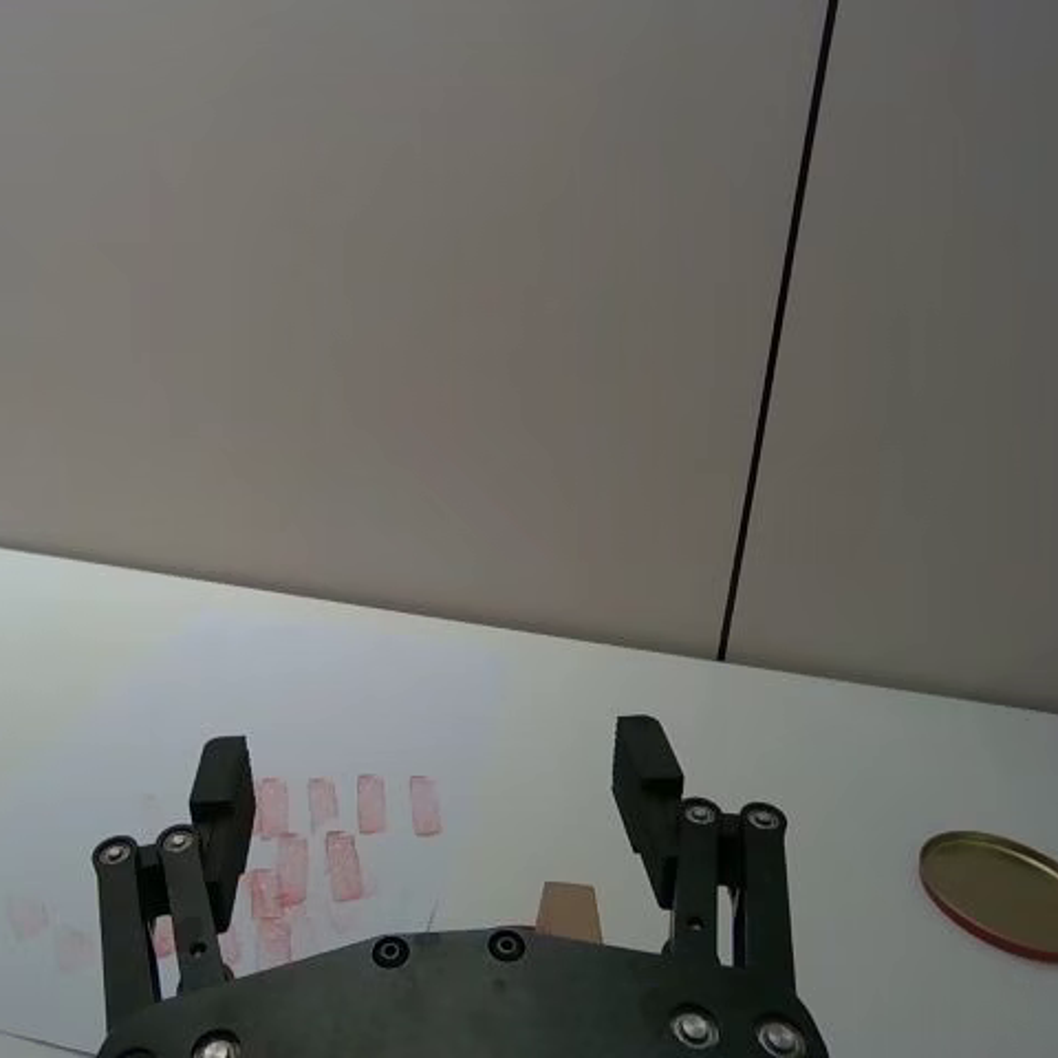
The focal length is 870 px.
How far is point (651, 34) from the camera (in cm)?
40.3
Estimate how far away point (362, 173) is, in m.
0.466
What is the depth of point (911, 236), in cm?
40.4
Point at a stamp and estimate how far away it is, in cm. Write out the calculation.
Pixel: (567, 904)
Edges: (538, 905), (597, 915)
Size in the image = sqrt((597 - 538)**2 + (915 - 905)**2) = 60 px
Actual size ~ 2.1 cm
Depth = focal length * actual size / size in the image = 870 * 2.1 / 60 = 30.4 cm
